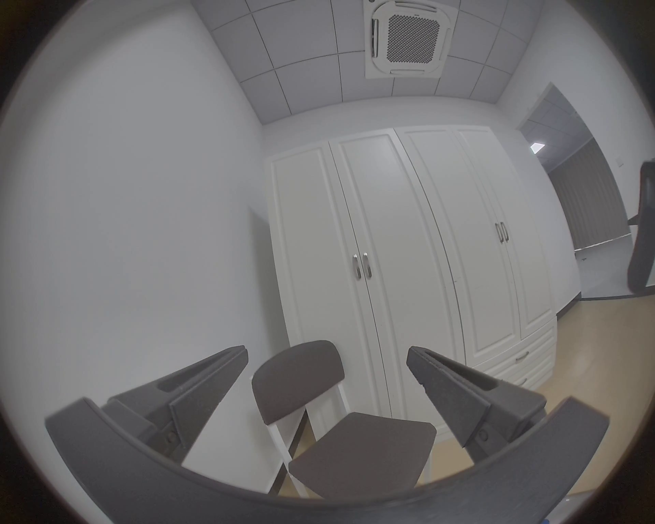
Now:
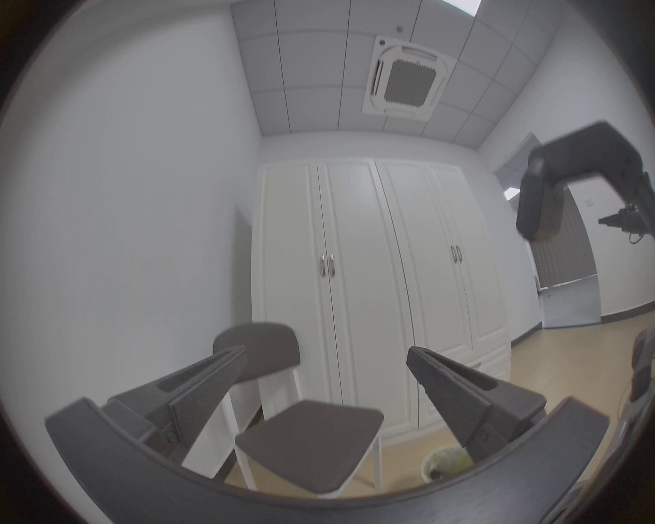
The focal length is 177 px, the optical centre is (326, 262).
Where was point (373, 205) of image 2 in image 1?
[404, 186]
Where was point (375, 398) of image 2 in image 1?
[423, 399]
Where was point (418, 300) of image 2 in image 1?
[465, 291]
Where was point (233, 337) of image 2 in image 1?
[271, 370]
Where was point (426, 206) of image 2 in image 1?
[463, 178]
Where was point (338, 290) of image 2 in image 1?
[377, 293]
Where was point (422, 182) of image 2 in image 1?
[454, 149]
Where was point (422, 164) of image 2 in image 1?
[450, 128]
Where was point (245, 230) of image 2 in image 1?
[264, 231]
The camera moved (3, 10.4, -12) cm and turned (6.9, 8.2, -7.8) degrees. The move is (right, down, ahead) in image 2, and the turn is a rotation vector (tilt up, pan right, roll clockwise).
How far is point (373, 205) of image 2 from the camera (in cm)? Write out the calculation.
Match in image 1: (404, 186)
Lens distortion: too large to triangulate
Estimated depth ≈ 99.8 cm
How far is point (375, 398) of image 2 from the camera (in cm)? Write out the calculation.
Match in image 1: (423, 399)
Lens distortion: too large to triangulate
Estimated depth ≈ 72.7 cm
